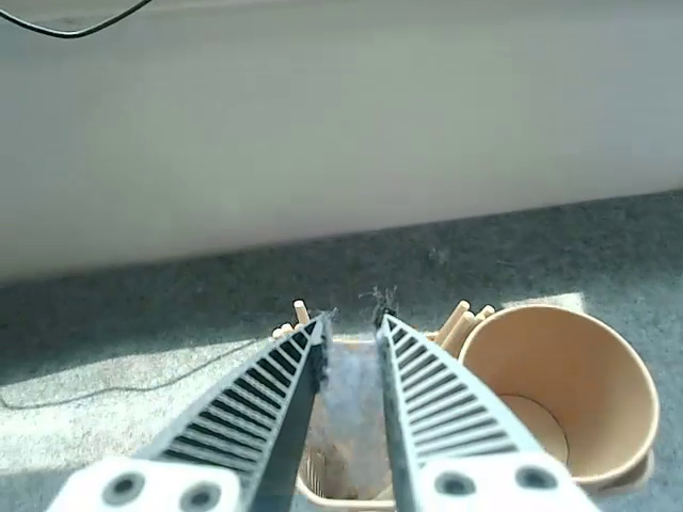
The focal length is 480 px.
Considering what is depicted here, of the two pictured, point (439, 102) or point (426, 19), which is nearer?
point (426, 19)

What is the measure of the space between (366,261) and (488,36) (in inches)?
8.53

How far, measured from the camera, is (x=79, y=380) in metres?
0.395

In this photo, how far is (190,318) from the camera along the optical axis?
1.404 feet

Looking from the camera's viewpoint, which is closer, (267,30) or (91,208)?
(267,30)

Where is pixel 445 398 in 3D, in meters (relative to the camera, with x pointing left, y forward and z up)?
(-0.021, 0.097, -0.028)

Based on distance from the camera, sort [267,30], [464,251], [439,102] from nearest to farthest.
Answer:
1. [267,30]
2. [439,102]
3. [464,251]

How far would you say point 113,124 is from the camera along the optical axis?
35.2 centimetres

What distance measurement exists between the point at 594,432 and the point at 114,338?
0.369 meters

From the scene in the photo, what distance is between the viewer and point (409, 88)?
1.186ft

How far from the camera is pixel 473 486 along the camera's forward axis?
73 millimetres

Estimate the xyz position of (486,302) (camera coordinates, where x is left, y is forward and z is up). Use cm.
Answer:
(-13.0, 43.0, -3.9)

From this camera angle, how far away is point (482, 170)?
1.454ft

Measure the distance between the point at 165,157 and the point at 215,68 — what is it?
3.54 inches

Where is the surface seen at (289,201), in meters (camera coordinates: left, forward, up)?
(0.046, 0.439, 0.052)

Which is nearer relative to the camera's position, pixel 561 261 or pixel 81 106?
pixel 81 106

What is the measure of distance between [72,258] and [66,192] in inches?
3.43

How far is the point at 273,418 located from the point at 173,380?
326 mm

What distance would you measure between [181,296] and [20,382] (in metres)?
0.142

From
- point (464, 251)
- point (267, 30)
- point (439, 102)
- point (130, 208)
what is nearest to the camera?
point (267, 30)

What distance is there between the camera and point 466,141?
1.352ft

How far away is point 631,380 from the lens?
0.197 m

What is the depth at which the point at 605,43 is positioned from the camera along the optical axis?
1.156 feet
